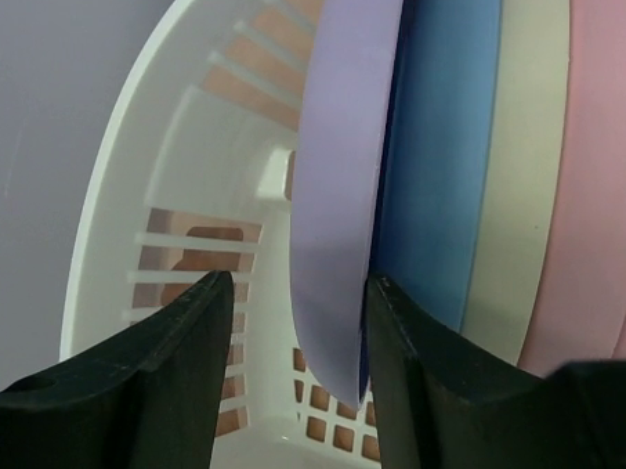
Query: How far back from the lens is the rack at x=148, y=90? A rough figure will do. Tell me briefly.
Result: Approximately 27 cm.
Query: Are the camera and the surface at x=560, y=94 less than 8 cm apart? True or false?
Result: false
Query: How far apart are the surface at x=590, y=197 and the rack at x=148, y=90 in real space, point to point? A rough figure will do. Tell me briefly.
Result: My estimate is 22 cm.
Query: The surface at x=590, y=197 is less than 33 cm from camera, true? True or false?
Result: true
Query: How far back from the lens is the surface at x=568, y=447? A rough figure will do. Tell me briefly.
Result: I'd estimate 3 cm.
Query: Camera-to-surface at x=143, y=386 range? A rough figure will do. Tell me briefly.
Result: Looks like 8 cm.
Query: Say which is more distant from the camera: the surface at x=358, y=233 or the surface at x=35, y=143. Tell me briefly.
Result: That's the surface at x=35, y=143.
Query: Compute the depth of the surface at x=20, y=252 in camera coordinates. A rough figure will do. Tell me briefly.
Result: Maybe 41 cm.
